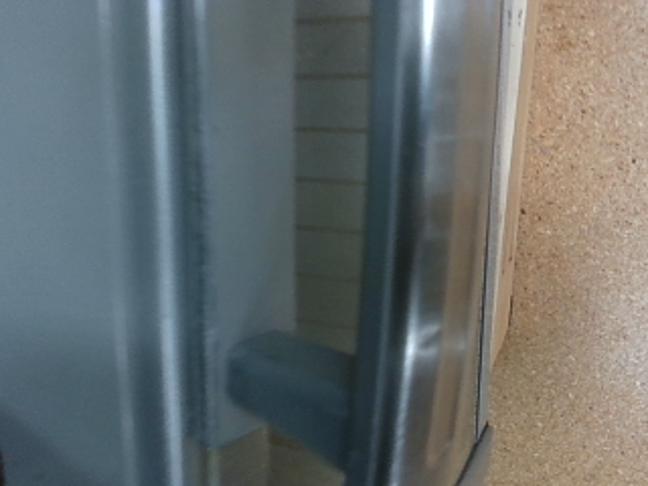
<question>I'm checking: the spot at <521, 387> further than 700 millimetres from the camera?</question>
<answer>No.</answer>
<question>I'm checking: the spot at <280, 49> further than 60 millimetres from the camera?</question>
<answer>Yes.</answer>
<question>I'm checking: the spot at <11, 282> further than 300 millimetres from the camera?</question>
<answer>No.</answer>
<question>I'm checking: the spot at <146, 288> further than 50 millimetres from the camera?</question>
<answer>Yes.</answer>
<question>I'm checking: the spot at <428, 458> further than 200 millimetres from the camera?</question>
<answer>No.</answer>
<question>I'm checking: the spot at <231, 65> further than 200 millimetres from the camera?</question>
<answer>No.</answer>
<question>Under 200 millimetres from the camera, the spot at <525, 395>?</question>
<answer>No.</answer>
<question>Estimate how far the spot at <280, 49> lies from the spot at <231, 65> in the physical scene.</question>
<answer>13 millimetres.</answer>
